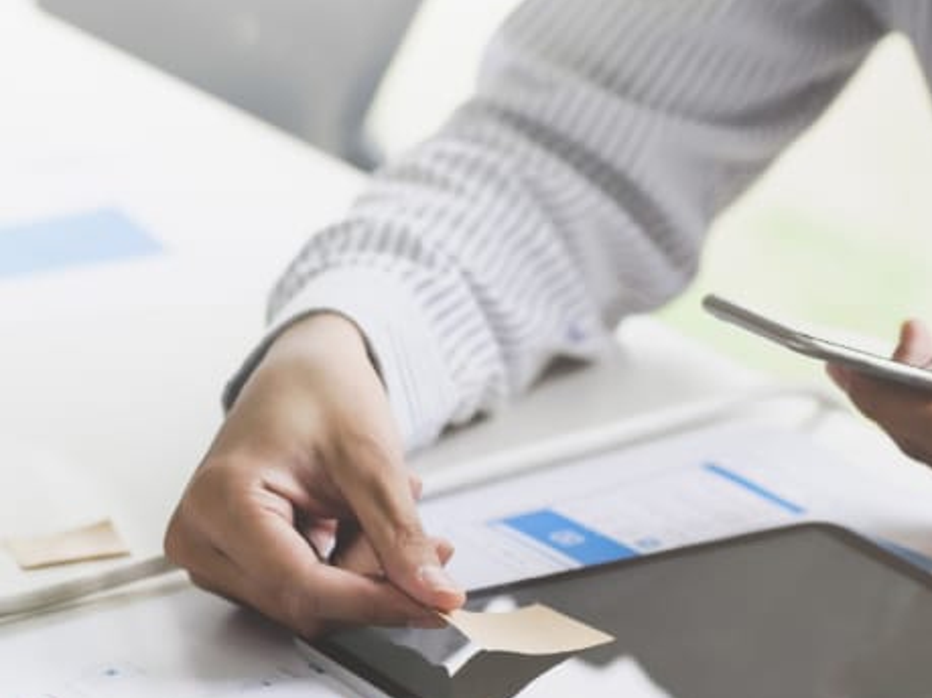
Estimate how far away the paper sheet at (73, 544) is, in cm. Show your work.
Endpoints: (11, 558), (122, 536)
Physical span: about 4.7 cm
Apparent span = sqrt((122 - 11)^2 + (558 - 536)^2) = 113 px
Focal length: about 4980 px
Depth = focal length * physical span / apparent span = 4980 * 4.7 / 113 = 207.1 cm
